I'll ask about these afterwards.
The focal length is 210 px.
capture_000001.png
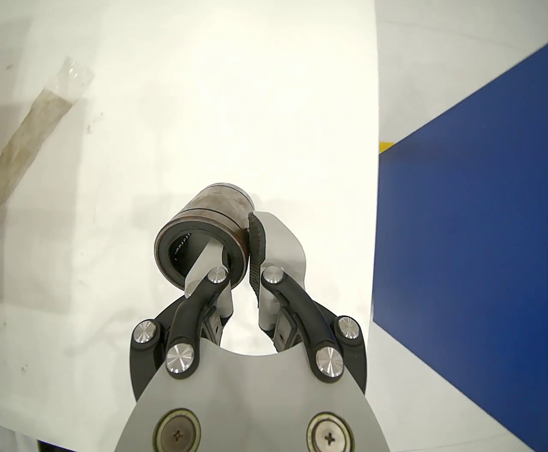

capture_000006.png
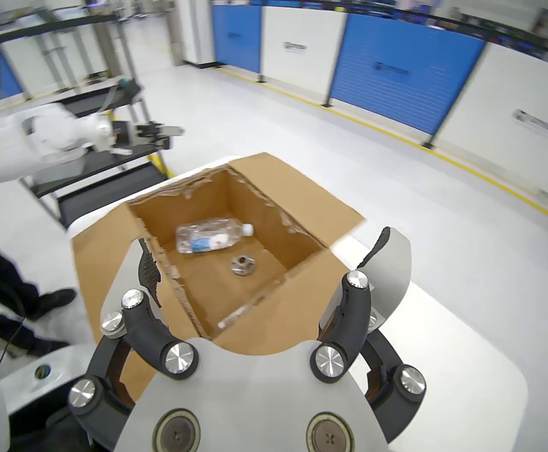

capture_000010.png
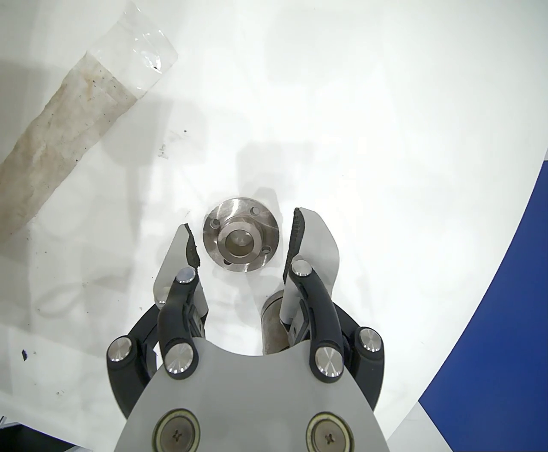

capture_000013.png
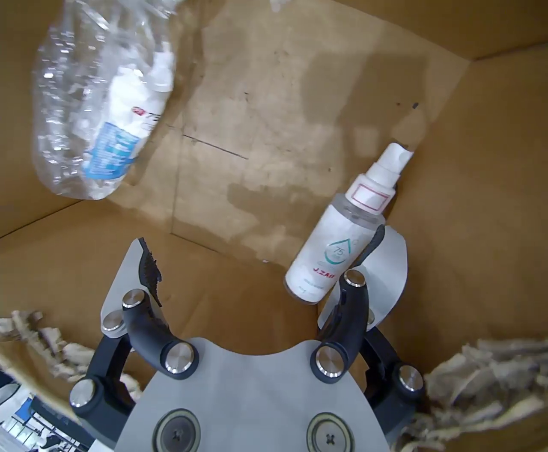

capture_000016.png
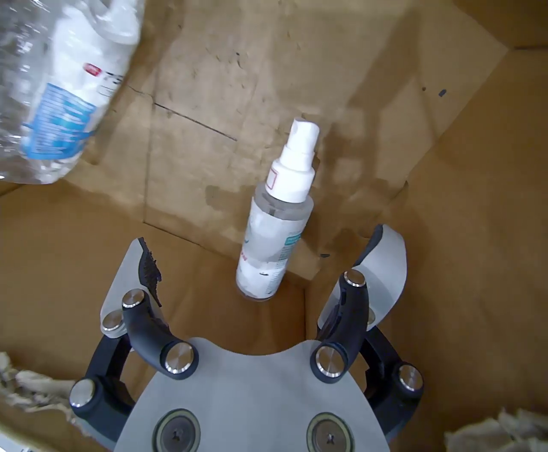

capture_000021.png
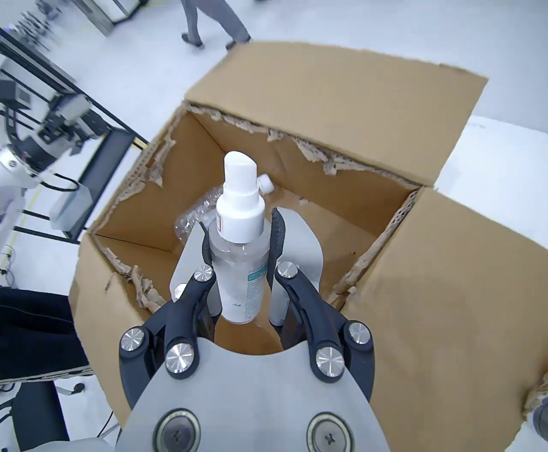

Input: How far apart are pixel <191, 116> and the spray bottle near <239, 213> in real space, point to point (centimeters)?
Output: ~25.9 cm
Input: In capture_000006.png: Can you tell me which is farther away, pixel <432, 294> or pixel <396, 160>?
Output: pixel <396, 160>
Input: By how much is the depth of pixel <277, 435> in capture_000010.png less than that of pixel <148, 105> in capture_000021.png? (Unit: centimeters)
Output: 190.1 cm
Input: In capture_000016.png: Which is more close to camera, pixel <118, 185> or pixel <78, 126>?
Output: pixel <78, 126>
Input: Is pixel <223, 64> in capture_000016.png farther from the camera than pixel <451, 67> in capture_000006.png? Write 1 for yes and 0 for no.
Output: 0
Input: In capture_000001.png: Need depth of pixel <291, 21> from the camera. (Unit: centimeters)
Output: ~21.4 cm
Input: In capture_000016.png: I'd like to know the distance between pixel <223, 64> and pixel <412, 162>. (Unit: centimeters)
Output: ~13.8 cm
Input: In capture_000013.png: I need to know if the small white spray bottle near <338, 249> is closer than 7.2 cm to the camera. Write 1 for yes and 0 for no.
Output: 0
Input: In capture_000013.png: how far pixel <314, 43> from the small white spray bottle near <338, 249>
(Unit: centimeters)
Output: ~14.3 cm
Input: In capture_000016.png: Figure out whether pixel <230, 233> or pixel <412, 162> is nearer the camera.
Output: pixel <412, 162>
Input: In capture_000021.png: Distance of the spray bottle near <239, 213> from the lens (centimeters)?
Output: ~10.3 cm
